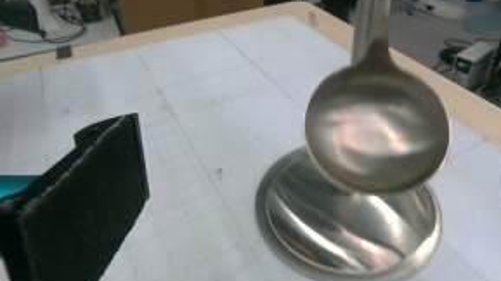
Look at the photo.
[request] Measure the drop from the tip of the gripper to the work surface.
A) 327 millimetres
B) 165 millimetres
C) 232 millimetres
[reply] B
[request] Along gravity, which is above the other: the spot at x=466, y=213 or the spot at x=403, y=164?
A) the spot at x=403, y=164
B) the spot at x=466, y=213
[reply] A
